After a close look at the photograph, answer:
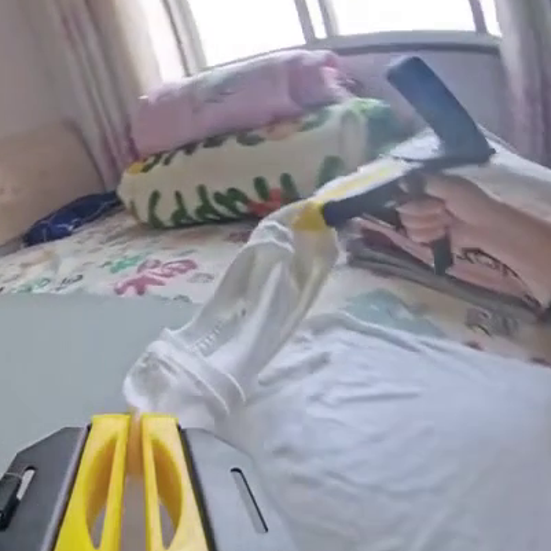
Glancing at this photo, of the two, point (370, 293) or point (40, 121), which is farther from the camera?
point (40, 121)

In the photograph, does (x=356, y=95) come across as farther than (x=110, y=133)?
No

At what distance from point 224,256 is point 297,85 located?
2.274 ft

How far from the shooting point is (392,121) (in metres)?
1.46

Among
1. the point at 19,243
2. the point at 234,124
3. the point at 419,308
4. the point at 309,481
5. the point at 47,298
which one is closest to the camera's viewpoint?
the point at 309,481

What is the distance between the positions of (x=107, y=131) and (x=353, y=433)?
256.7 cm

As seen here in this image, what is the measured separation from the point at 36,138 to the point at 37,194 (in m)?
0.45

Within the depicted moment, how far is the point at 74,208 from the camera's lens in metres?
2.36

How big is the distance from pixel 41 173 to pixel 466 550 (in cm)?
296.6

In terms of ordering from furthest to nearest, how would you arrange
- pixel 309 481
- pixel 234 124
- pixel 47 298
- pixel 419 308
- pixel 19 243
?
1. pixel 19 243
2. pixel 234 124
3. pixel 47 298
4. pixel 419 308
5. pixel 309 481

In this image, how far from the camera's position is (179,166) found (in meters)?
1.62

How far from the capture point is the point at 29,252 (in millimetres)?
1901

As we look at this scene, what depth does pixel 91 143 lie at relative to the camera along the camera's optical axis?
8.823ft

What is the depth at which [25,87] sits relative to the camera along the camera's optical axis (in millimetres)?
2400

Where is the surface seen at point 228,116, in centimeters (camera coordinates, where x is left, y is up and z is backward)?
(14.4, 63.2, -152.6)

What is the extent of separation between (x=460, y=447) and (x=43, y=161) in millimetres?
2925

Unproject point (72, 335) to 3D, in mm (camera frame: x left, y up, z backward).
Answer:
(465, -123, -804)

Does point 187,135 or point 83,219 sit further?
point 83,219

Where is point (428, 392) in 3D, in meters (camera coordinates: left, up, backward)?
(-0.207, -0.136, -0.494)

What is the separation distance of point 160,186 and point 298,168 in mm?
660

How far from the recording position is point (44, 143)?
2.48 m

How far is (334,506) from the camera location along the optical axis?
1.129 ft

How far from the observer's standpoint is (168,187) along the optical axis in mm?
1637
